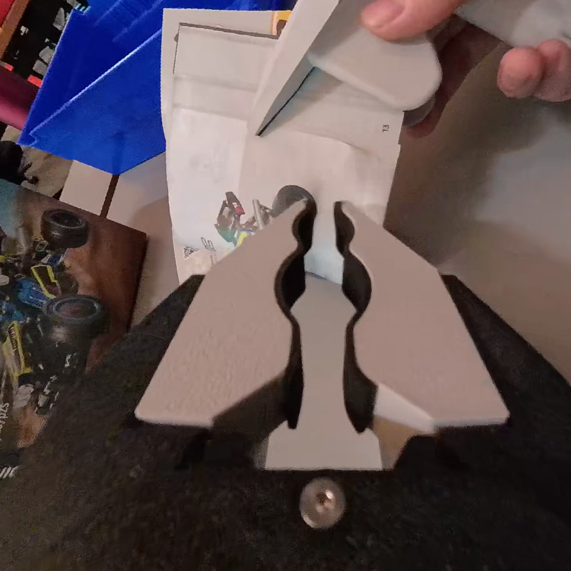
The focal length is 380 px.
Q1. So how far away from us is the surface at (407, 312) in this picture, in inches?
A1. 3.3 inches

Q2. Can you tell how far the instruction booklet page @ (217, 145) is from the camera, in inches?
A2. 6.6 inches

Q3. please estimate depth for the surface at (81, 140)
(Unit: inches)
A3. 16.5 inches

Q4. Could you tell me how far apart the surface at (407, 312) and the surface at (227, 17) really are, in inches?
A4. 6.0 inches

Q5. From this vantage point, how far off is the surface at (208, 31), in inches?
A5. 6.2 inches

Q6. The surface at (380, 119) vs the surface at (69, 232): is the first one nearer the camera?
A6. yep

